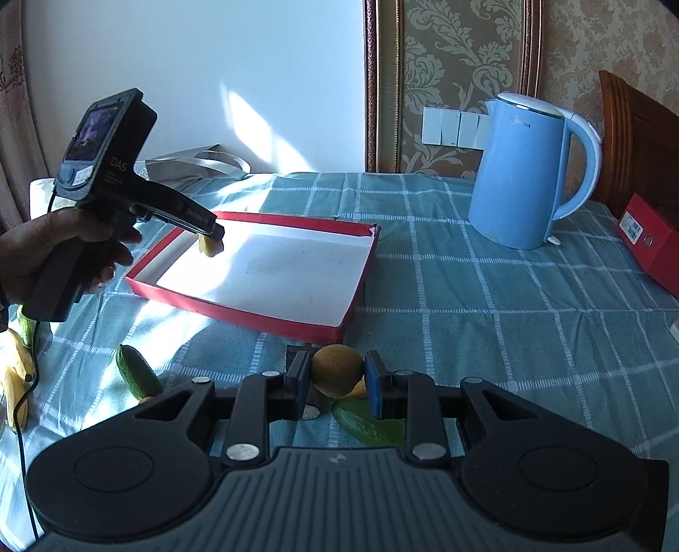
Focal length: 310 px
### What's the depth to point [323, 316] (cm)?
Depth: 35.9cm.

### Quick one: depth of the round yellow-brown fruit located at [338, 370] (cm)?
The camera is 12.4cm from the round yellow-brown fruit located at [338, 370].

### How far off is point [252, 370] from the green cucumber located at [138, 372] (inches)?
Close to 4.6in.

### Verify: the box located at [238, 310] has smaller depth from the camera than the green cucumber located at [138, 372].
nope

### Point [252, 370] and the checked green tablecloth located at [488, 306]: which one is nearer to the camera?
Point [252, 370] is the nearer one.

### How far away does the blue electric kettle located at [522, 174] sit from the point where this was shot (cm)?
Maybe 38.9cm.

